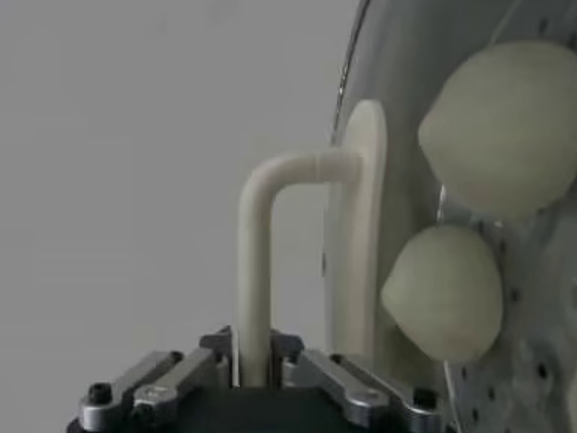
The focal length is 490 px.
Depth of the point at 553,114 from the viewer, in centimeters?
That's 20.6 centimeters.
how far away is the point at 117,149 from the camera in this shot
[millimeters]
It's roughly 501 millimeters from the lens.
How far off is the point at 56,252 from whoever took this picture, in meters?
Roughly 0.504 meters.
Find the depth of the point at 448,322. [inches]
Roughly 10.1 inches.
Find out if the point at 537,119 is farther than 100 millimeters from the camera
yes
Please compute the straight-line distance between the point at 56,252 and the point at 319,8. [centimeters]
roughly 37.8 centimeters
